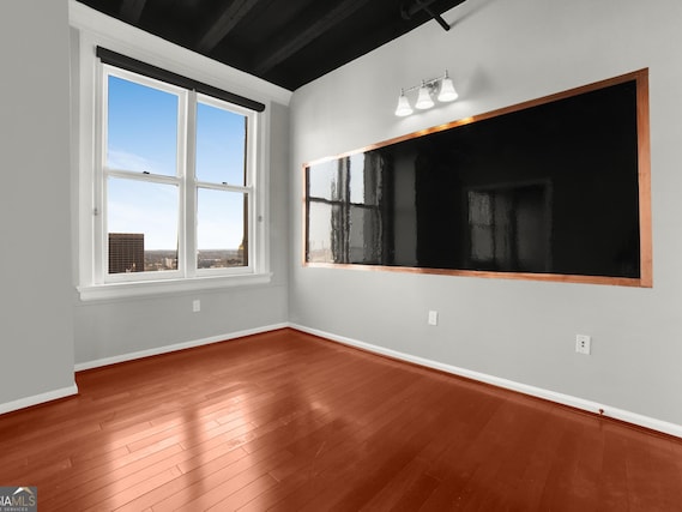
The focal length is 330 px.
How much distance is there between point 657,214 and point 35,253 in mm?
3767

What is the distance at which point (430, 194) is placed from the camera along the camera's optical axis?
2.75m

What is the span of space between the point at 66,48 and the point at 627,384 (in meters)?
4.17

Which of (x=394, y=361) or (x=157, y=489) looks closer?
(x=157, y=489)

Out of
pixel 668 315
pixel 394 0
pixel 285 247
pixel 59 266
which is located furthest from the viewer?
pixel 285 247

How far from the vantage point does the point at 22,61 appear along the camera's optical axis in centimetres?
209

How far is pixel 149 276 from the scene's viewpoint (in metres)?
3.17

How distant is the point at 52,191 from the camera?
2.20 meters

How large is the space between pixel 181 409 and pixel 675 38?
3550 mm

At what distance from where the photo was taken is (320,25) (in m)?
2.88

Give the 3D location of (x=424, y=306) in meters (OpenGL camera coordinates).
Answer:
(0.73, -0.44, -2.81)

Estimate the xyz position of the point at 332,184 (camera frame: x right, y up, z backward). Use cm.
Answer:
(-9, 79, -358)

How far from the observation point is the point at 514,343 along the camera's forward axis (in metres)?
2.31

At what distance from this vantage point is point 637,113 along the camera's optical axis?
1.84 m

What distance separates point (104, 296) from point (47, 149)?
124 centimetres

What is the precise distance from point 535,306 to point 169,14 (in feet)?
12.6

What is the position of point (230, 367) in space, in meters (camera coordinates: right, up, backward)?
(-0.94, -0.96, -2.80)

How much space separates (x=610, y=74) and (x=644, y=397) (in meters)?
1.89

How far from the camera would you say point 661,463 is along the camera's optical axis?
5.06 ft

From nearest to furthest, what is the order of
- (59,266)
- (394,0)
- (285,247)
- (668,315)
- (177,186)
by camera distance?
(668,315), (59,266), (394,0), (177,186), (285,247)

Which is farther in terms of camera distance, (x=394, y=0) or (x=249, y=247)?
(x=249, y=247)

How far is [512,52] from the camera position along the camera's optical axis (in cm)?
229

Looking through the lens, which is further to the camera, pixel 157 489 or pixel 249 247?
pixel 249 247
